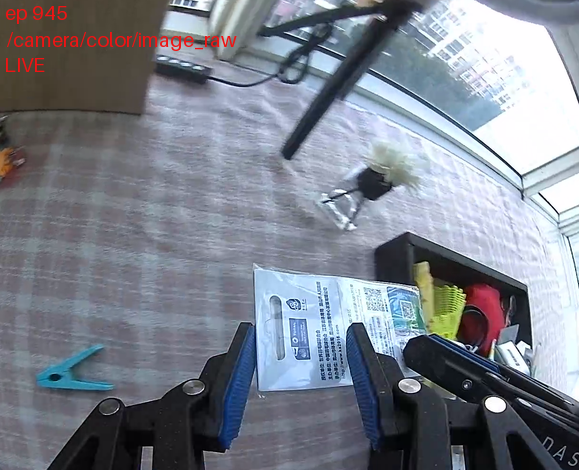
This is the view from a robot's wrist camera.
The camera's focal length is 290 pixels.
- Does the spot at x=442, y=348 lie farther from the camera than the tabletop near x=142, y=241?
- nope
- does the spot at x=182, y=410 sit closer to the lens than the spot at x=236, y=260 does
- yep
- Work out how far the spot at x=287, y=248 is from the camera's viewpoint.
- around 9.6 in
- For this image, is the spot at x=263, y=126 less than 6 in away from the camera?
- nope
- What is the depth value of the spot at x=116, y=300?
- around 6.6 in
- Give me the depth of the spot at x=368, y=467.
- around 7.8 in
